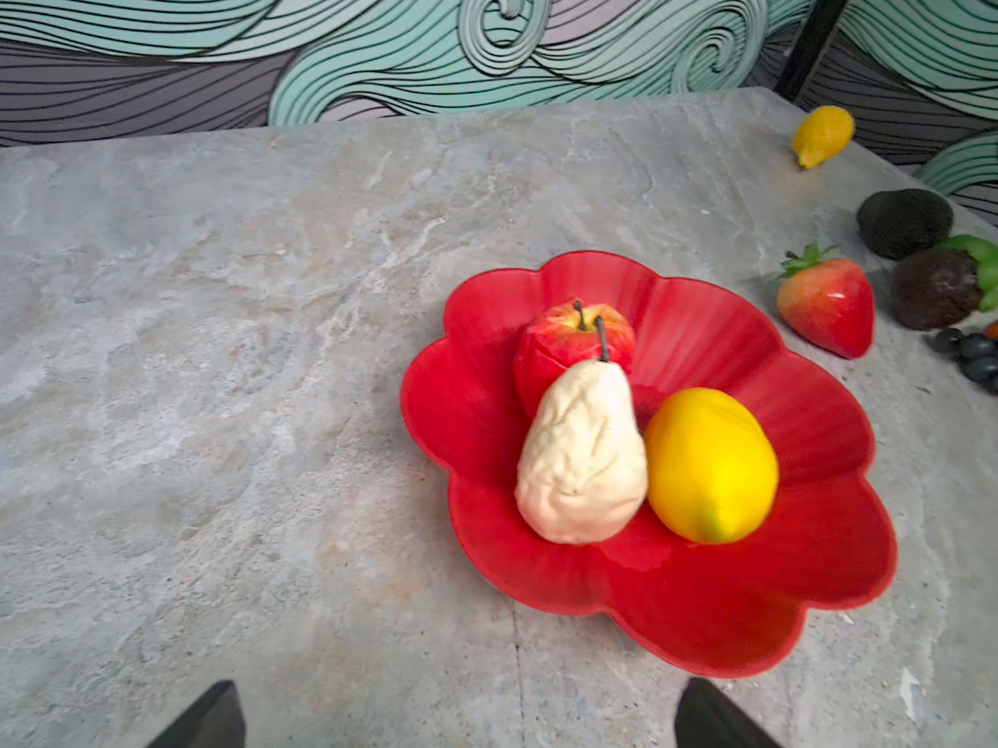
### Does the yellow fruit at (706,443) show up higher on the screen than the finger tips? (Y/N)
Y.

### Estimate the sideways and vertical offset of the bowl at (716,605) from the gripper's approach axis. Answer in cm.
12.2 cm to the right and 9.3 cm down.

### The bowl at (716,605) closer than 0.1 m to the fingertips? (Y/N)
N.

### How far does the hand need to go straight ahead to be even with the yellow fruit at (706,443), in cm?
14.9 cm.

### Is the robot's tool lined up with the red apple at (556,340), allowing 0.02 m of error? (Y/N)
N.

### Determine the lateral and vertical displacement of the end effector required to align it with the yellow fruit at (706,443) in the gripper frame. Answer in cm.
12.3 cm to the right and 3.5 cm down.

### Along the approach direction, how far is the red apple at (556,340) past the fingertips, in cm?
19.8 cm.

